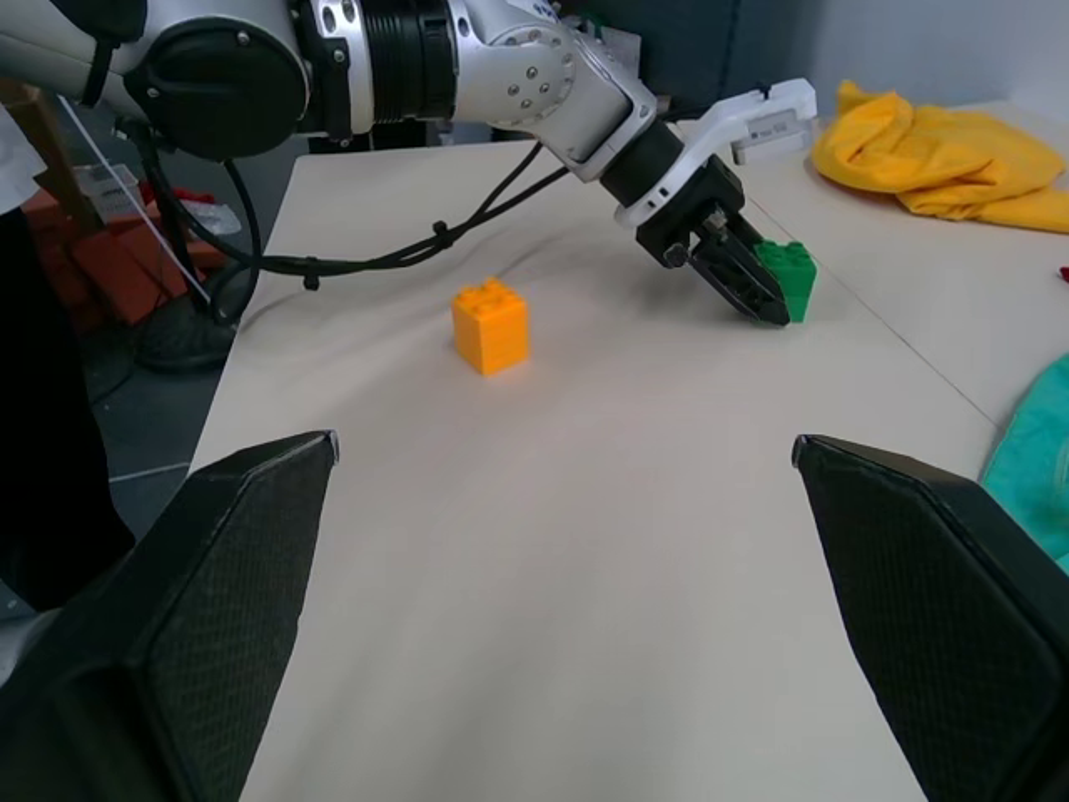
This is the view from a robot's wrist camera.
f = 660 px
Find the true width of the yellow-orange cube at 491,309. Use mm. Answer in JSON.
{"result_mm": 39}

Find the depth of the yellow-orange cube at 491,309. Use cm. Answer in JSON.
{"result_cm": 34.3}

